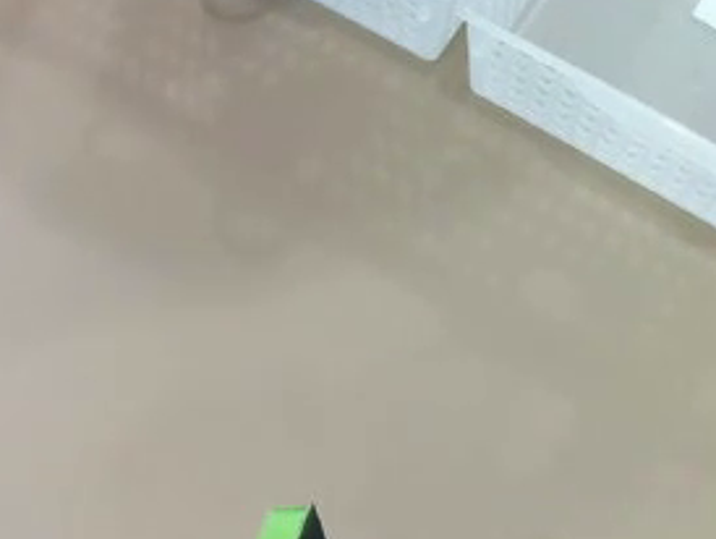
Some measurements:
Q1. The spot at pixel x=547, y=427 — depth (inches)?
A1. 15.7 inches

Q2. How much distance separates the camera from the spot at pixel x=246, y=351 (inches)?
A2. 16.3 inches

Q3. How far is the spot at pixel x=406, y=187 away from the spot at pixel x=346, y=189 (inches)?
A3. 1.1 inches

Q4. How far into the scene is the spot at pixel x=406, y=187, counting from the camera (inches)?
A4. 17.1 inches

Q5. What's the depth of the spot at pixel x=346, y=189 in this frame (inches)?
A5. 17.1 inches

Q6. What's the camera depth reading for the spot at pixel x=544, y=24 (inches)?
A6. 18.0 inches

